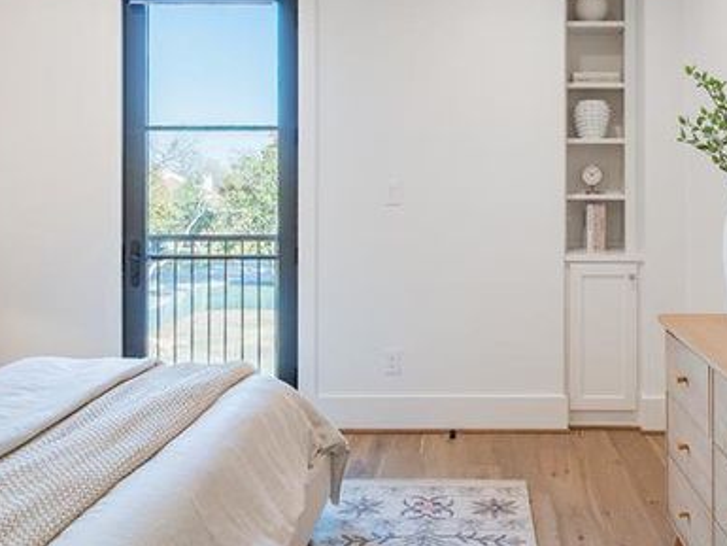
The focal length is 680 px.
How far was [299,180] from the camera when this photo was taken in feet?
11.8

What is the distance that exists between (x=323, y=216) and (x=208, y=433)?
1832 millimetres

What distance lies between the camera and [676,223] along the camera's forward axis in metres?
3.32

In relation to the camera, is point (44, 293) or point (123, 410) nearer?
point (123, 410)

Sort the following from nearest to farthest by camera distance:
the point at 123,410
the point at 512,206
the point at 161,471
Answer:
the point at 161,471
the point at 123,410
the point at 512,206

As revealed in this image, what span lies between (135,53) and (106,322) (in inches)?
55.5

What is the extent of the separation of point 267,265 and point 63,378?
5.10ft

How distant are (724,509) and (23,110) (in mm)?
3711

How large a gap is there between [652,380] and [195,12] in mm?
3095

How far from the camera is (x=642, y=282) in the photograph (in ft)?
11.2

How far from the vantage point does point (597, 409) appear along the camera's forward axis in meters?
3.53

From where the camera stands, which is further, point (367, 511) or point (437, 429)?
point (437, 429)

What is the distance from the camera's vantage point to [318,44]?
3505mm

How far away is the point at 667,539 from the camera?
2.43 metres

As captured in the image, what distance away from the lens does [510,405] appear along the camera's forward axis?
3554 millimetres

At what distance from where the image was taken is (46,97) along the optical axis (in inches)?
149

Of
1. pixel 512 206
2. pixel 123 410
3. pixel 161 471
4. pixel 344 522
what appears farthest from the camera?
pixel 512 206

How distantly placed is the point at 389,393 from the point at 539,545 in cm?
133

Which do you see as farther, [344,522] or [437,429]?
[437,429]

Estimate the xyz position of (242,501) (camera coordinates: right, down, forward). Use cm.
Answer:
(-27, 55, 182)

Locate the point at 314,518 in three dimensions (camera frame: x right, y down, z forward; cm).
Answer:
(-13, 81, 243)

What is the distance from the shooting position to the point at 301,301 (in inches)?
144

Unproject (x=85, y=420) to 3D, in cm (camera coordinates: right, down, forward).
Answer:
(-71, 38, 200)
